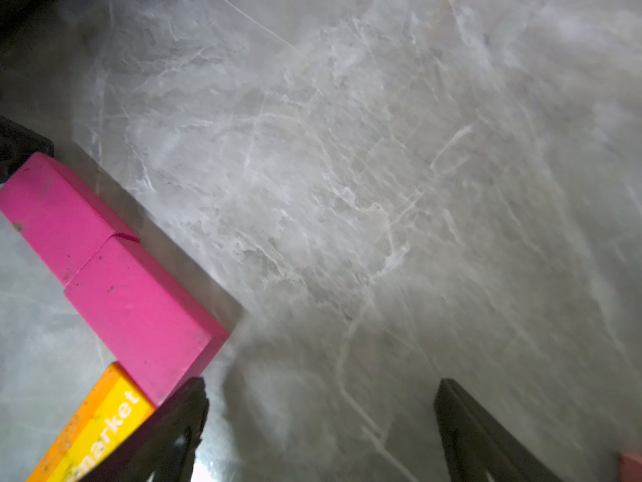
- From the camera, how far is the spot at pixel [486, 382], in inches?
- about 3.9 inches
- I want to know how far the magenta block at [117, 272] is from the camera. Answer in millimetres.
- about 107 millimetres
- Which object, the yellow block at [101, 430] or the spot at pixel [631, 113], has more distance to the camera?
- the spot at pixel [631, 113]
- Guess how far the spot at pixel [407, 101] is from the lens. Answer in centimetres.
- about 12.9 centimetres
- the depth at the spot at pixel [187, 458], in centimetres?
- about 8.4 centimetres
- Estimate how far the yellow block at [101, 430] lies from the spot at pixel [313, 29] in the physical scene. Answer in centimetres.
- about 18.8 centimetres
